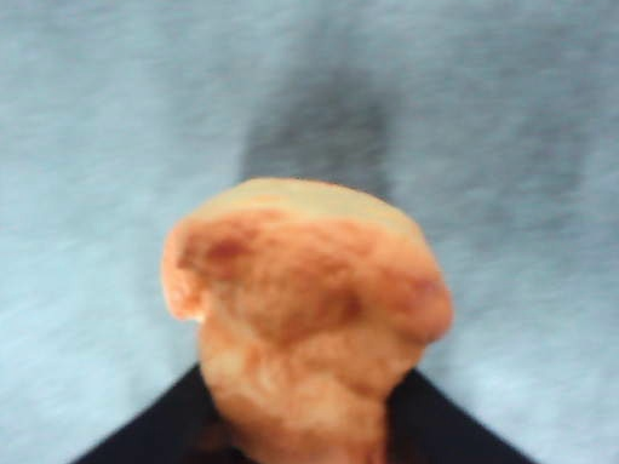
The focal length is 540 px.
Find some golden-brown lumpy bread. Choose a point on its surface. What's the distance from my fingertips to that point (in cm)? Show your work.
Where the fingertips would meet: pixel (303, 342), depth ~ 12.3 cm
Golden-brown lumpy bread: pixel (311, 286), depth ~ 8.1 cm
Forward = object depth - fingertip depth = 8.1 - 12.3 = -4.2 cm
Right of the fingertips ~ 0.1 cm
Down from the fingertips ~ -1.9 cm
Distance = sqrt(forward**2 + right**2 + down**2) = sqrt((-4.2)**2 + 0.1**2 + (-1.9)**2) = 4.6 cm
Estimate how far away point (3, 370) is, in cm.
16.4
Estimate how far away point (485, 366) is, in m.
0.129
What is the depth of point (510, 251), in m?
0.119
